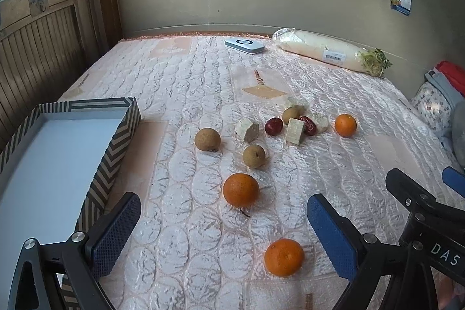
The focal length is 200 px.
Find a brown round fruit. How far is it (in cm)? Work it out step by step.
Pixel: (207, 139)
Edges: (194, 139), (220, 139)
Span in the image = 220 - 194 = 26 px
Real span ≈ 2.9 cm
Depth = focal length · real span / span in the image = 200 · 2.9 / 26 = 22.3 cm
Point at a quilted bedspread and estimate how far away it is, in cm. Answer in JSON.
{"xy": [189, 283], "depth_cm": 12.9}
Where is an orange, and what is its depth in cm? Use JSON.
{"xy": [285, 253], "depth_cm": 12.9}
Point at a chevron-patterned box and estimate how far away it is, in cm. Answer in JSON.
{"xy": [51, 156], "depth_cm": 20.7}
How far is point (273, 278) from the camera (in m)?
0.133
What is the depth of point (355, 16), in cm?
62.5
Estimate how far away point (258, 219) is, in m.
0.173
